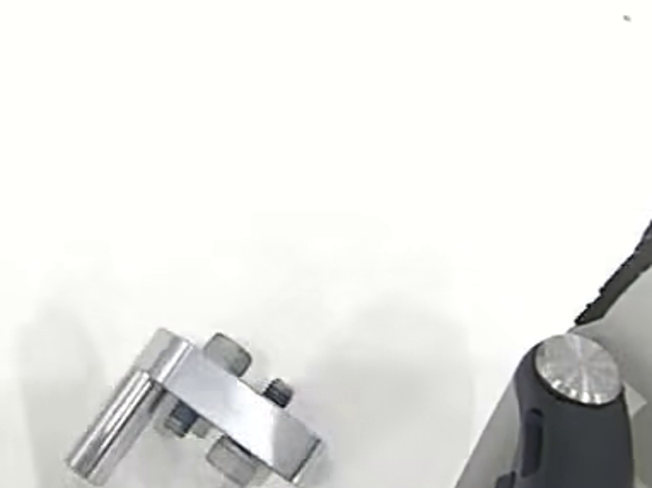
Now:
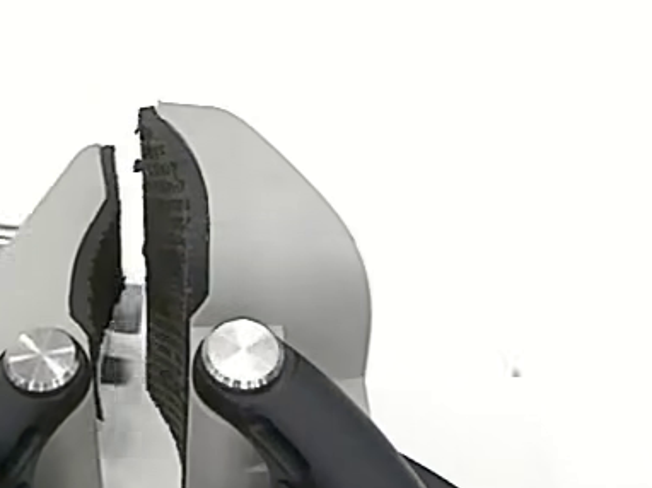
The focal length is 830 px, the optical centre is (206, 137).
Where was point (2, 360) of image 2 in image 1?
moved
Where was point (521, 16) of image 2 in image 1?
out of view
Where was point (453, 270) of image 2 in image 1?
out of view
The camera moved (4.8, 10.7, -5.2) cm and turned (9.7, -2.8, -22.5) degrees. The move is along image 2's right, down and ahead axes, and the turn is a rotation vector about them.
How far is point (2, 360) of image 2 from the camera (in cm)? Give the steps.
In image 1: it moved, so can't triangulate
Depth: about 8.5 cm
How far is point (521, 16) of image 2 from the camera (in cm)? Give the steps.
In image 1: out of view, so can't triangulate
Depth: about 23.0 cm
